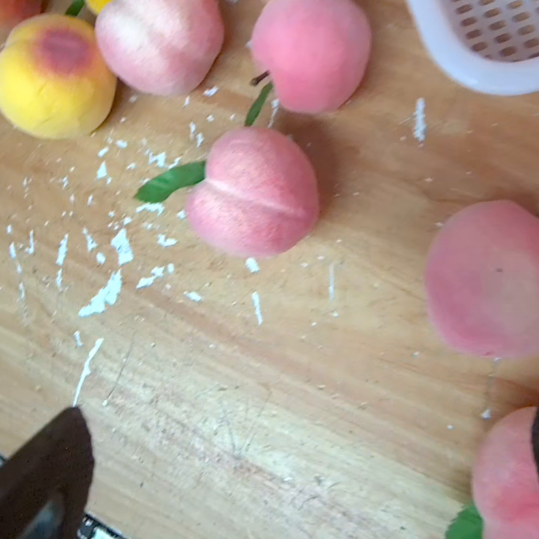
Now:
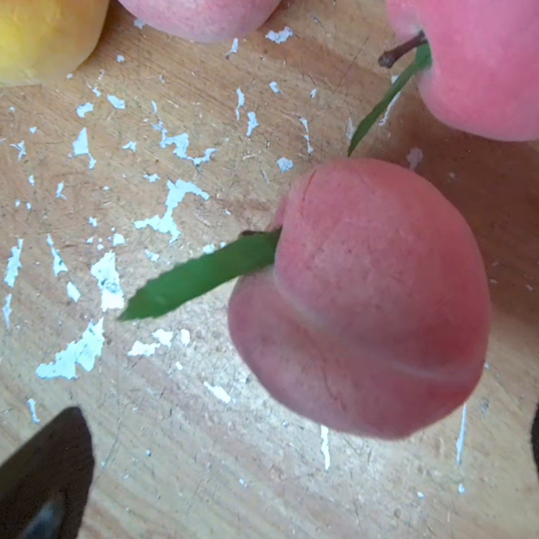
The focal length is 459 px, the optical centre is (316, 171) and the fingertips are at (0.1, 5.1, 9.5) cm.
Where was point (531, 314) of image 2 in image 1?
[359, 208]
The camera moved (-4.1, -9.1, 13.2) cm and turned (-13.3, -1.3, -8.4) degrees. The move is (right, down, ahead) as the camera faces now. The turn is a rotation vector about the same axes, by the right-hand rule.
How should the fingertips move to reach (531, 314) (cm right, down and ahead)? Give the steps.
In image 1: (359, 208)
Lens distortion: small
With the camera's turn undone = (359, 208) rotated by (13.3, 1.3, 8.4) degrees = (372, 108)
Parallax in y = 108 - 314 = -206 px
Pixels from centre = 108 - 171 = -63 px
Depth = (focal length * move down - pixels from centre * move ahead) / parallax = (459 * (-9.1) - (-63) * 13.2) / (-206) = (-4176.9 - (-831.6)) / (-206) = -3345.3 / (-206) = 16.2 cm
Right of the camera ~ 7.7 cm
Down from the camera ~ 4.8 cm
Offset = (right, down, depth) - fingertips = (7.7, 4.8, 16.2) - (0.1, 5.1, 9.5) = (7.6, -0.3, 6.7) cm
Would closing now pinch that exact spot? no
